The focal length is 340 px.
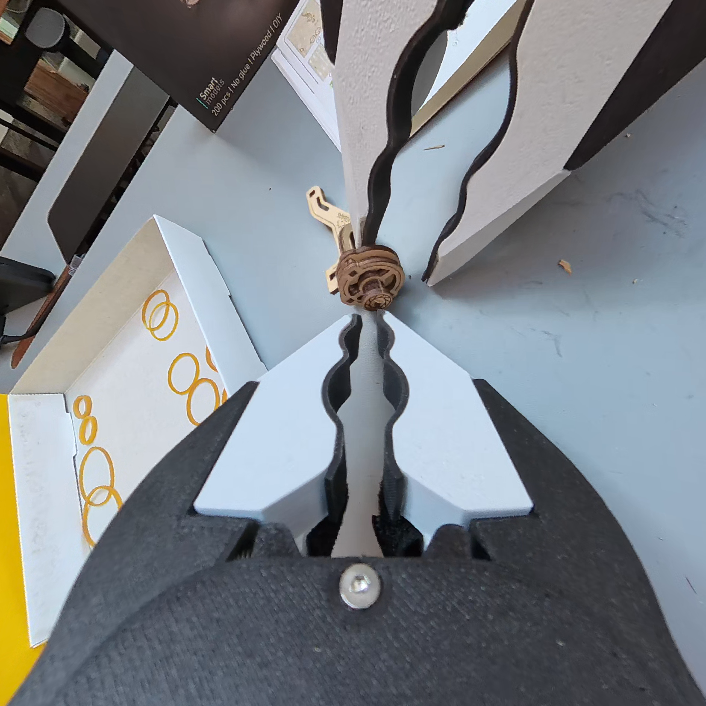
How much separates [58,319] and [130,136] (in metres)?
0.18

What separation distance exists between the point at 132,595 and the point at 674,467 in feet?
0.47

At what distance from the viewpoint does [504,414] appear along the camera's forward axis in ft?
0.27

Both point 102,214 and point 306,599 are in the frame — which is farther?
point 102,214

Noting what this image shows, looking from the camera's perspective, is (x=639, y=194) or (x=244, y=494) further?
(x=639, y=194)

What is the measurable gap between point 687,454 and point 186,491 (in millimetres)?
140

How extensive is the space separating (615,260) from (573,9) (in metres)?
0.08

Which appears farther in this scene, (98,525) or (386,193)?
(98,525)

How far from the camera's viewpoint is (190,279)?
0.19 m

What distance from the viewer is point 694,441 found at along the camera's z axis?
10.2cm

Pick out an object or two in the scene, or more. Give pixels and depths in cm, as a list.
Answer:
- black product box [160, 25]: 19.9 cm
- printed sheet [311, 69]: 21.0 cm
- grey table [582, 380]: 11.9 cm
- dark wooden wheel assembly [369, 280]: 14.3 cm
- white cardboard tray [191, 265]: 20.4 cm

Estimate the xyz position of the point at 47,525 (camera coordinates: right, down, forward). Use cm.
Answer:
(-19.4, 11.0, 23.4)

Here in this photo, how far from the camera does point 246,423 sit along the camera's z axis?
8.4 centimetres

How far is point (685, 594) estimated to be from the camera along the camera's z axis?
0.10 meters

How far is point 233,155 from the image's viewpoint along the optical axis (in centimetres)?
24.0

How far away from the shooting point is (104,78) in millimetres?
373

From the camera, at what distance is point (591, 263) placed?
0.12m

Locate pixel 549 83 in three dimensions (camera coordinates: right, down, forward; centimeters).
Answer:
(4.7, -6.4, 7.8)
